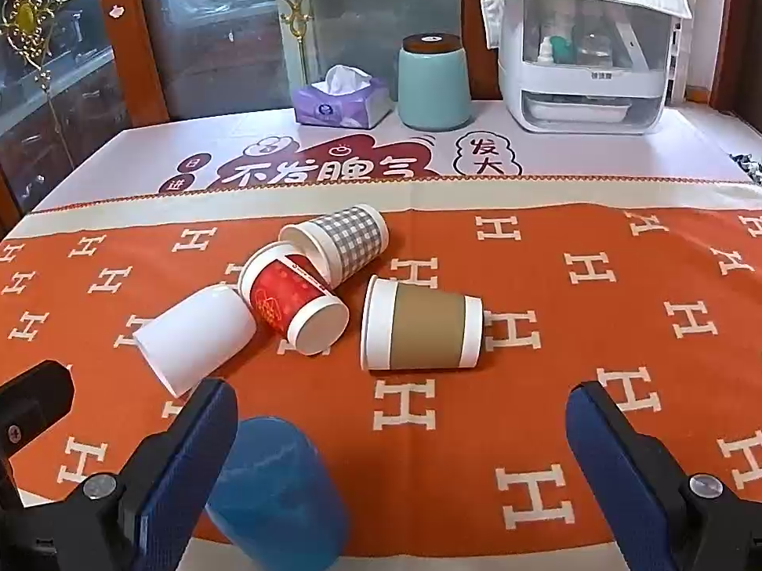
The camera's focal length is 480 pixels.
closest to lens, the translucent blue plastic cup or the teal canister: The translucent blue plastic cup
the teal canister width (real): 4 inches
